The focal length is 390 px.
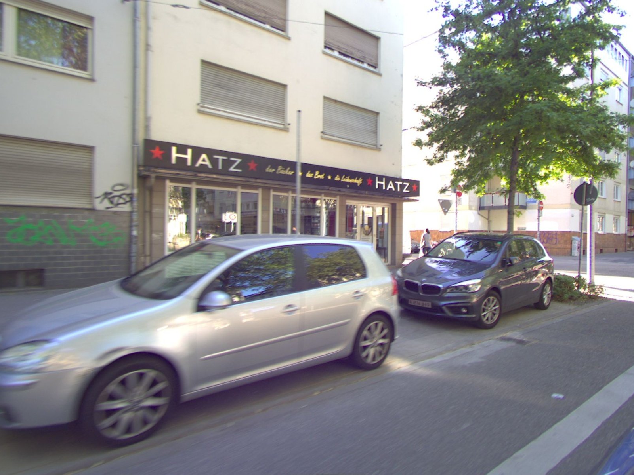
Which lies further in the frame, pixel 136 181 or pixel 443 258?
pixel 136 181

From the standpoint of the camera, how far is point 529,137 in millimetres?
10067

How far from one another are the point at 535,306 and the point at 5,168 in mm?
11336

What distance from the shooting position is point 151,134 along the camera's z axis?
9.75 meters

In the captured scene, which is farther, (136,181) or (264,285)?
(136,181)

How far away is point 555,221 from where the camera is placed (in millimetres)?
27236

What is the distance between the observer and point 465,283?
625cm

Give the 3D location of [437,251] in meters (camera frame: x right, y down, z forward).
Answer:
(2.48, 0.27, 8.02)

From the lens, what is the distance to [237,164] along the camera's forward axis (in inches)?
416

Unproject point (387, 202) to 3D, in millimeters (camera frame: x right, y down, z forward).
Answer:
(2774, -1332, 15269)

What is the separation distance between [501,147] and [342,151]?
199 inches

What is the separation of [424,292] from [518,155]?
22.5 feet

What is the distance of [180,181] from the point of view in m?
10.1

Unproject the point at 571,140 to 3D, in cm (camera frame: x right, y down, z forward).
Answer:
(735, -271, 1110)

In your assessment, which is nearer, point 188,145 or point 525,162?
point 188,145

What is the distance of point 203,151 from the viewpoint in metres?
10.0

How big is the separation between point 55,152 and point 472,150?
11294 millimetres

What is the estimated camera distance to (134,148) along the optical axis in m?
9.34

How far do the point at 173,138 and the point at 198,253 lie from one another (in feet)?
23.8

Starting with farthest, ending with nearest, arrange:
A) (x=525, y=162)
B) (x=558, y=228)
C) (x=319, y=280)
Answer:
(x=558, y=228) > (x=525, y=162) > (x=319, y=280)

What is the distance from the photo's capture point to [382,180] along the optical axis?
14004 mm

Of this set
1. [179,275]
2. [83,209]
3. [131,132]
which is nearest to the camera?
[179,275]

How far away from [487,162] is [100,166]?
10819 millimetres
